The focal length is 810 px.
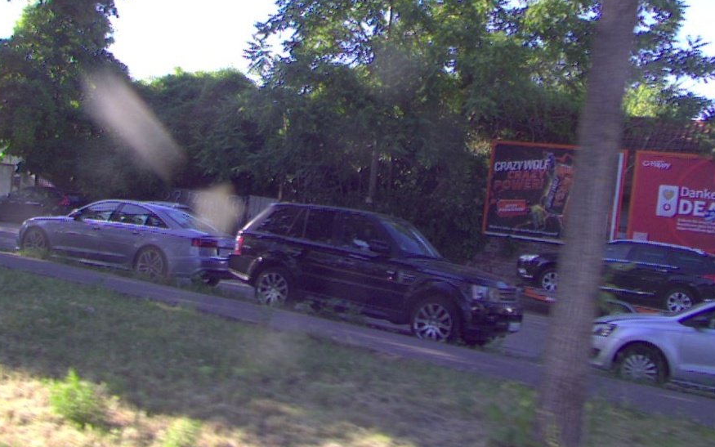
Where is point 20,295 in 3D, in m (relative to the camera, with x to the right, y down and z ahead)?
(-3.88, 0.80, 9.09)

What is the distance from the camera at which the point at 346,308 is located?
1172 centimetres

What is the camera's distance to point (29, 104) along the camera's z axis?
96.6ft

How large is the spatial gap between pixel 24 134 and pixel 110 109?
345cm

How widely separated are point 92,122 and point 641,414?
89.7ft

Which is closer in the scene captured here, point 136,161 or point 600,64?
point 600,64

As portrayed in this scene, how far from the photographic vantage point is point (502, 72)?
20.9 metres

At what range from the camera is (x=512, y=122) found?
79.7ft

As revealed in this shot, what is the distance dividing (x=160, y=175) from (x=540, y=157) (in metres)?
14.4

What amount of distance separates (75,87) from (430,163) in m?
15.5

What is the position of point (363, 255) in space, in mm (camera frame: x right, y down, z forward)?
(74, 503, 13296)

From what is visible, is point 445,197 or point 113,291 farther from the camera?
point 445,197

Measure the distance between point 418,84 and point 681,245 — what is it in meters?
8.10

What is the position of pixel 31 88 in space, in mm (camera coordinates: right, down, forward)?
(-12717, -5062, 30723)

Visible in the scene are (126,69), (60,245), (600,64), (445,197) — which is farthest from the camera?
(126,69)

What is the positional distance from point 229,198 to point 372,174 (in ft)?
27.5

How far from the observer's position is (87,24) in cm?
1024

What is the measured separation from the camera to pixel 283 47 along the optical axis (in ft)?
78.5

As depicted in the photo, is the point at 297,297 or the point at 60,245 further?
the point at 60,245

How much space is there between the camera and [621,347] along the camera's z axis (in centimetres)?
1014

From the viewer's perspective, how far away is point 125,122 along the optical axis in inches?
1294

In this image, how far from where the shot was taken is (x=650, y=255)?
22.2 metres

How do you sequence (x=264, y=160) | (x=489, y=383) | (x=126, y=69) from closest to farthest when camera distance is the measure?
(x=489, y=383)
(x=264, y=160)
(x=126, y=69)
